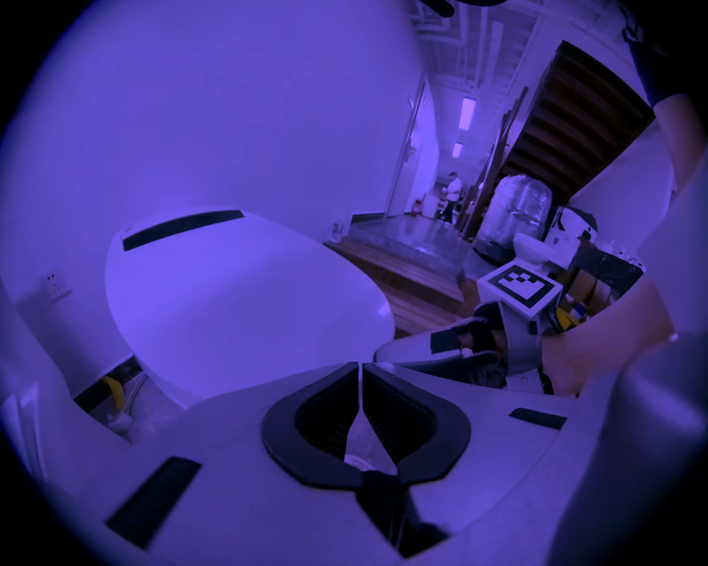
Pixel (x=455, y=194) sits 3.95 metres from the camera.
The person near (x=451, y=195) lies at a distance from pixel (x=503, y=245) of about 3.39 metres.
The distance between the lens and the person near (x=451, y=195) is 4.01 metres.
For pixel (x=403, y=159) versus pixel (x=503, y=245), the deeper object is pixel (x=403, y=159).
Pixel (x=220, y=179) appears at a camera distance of 0.42 metres.
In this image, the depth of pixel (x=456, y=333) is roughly 0.13 metres.
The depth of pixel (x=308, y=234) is 1.00 metres.
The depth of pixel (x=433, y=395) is 0.06 metres.
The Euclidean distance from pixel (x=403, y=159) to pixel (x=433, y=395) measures 2.42 metres.
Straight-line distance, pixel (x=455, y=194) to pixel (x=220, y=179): 5.20 metres.
